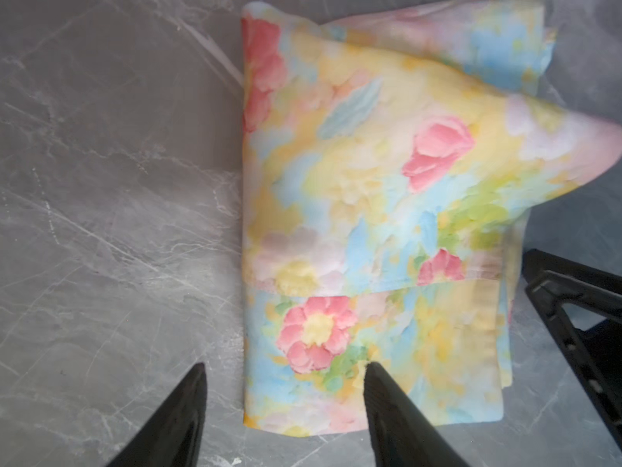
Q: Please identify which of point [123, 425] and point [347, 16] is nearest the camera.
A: Point [347, 16].
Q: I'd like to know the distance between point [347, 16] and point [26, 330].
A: 26cm.
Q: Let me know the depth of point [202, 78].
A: 14cm.
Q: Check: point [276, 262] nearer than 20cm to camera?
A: Yes.
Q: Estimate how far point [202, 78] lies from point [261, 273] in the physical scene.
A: 10cm.
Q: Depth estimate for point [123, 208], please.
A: 14cm.
